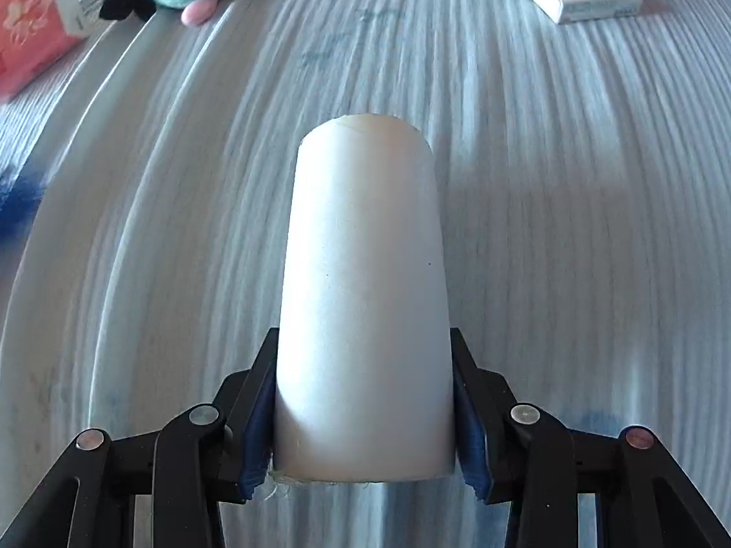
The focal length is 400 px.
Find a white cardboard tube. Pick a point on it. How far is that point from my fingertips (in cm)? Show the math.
Where the fingertips would meet: pixel (368, 344), depth ≈ 12.9 cm
White cardboard tube: pixel (363, 369), depth ≈ 8.1 cm
Ahead = object depth - fingertip depth = 8.1 - 12.9 = -4.8 cm
Right of the fingertips ≈ -0.1 cm
Down from the fingertips ≈ -0.8 cm
Total distance = sqrt(ahead^2 + right^2 + down^2) = sqrt((-4.8)^2 + (-0.1)^2 + (-0.8)^2) = 4.9 cm
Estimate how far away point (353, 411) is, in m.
0.077
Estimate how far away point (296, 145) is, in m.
0.170
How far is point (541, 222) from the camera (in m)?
0.143
